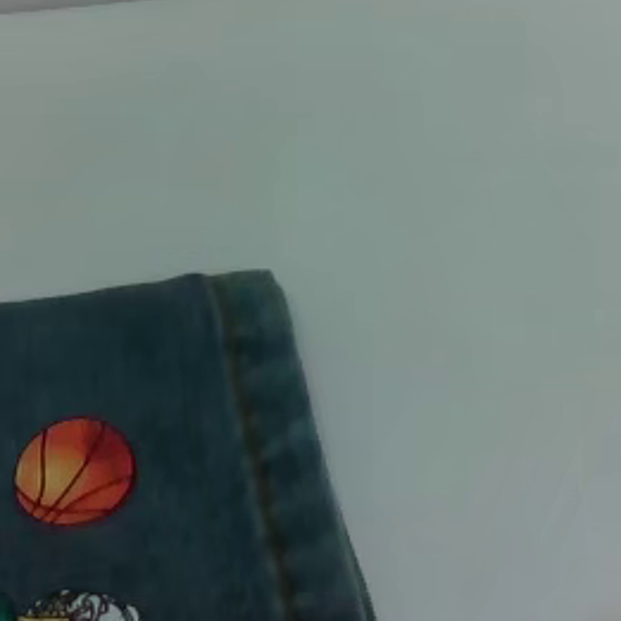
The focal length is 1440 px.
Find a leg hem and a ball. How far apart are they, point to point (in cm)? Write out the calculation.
Leg hem: pixel (262, 429), depth ≈ 33.8 cm
Ball: pixel (77, 469), depth ≈ 33.4 cm
Gap across the image ≈ 4.4 cm
Depth gap = 33.8 − 33.4 = 0.4 cm
Straight-line distance = √(gap across the image² + depth gap²) = √(4.4² + 0.4²) = 4.4 cm
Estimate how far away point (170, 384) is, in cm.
34.8
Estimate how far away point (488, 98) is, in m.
0.408
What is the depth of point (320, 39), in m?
0.428
